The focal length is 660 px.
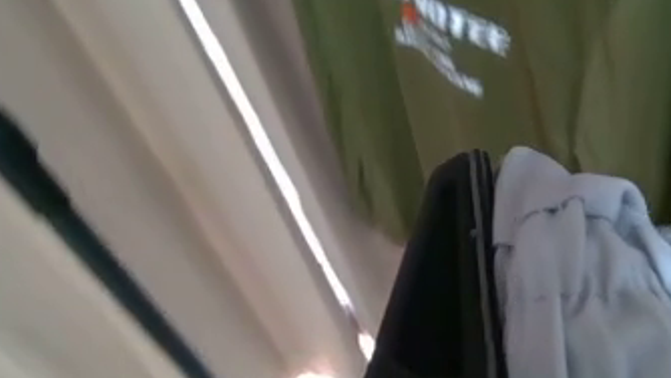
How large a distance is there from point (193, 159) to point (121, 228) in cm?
11.8

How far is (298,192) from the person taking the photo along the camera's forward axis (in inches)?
32.46

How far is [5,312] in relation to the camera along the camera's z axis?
85.8cm

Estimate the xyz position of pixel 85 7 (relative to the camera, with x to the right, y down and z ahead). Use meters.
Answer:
(-0.229, -0.170, 0.660)

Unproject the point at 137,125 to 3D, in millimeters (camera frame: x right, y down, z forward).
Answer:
(-209, -69, 756)

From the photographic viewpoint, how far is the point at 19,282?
2.764 feet

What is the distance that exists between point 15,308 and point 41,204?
466 millimetres

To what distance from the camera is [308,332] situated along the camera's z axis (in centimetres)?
102.0

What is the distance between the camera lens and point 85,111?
0.724m

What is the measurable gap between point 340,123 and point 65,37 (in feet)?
0.915

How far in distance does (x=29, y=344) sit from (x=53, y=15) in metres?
0.453

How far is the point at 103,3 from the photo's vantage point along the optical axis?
0.656 meters

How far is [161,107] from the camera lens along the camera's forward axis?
738mm

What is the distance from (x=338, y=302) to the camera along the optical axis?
971 millimetres

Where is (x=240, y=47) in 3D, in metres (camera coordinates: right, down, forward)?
(-0.092, -0.143, 0.688)

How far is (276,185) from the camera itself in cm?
81.4

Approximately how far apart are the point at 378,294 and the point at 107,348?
38.4cm

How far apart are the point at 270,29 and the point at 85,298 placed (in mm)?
447
